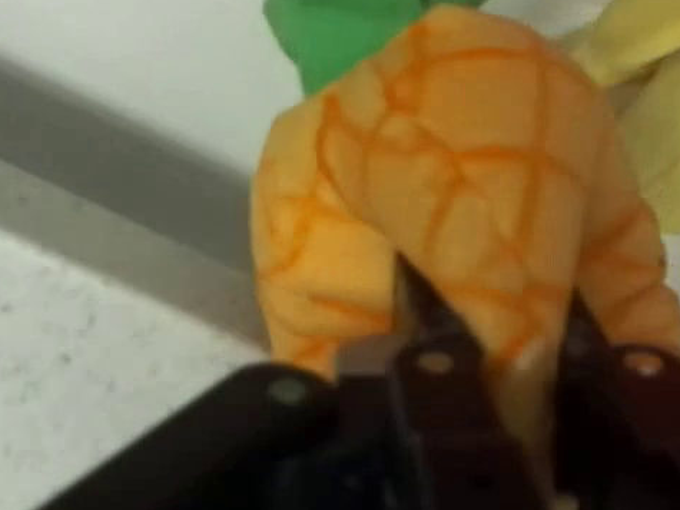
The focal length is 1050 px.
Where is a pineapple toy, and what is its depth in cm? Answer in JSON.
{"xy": [445, 162], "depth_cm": 14.8}
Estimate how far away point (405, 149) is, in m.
0.152
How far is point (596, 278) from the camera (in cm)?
15.2
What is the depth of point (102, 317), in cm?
21.4
